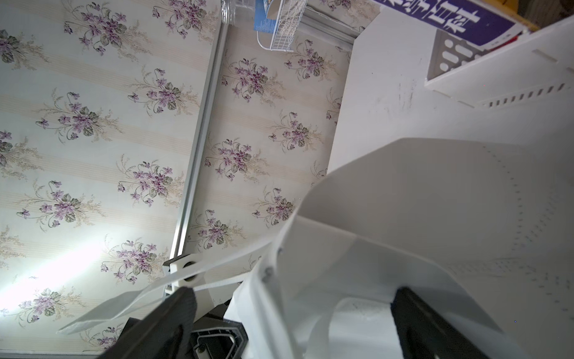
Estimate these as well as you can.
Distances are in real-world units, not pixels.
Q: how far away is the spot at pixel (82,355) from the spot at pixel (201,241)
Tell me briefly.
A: Estimated: 405 millimeters.
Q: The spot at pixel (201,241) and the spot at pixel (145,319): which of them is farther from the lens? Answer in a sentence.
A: The spot at pixel (201,241) is further away.
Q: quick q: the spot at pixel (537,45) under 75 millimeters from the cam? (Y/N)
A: N
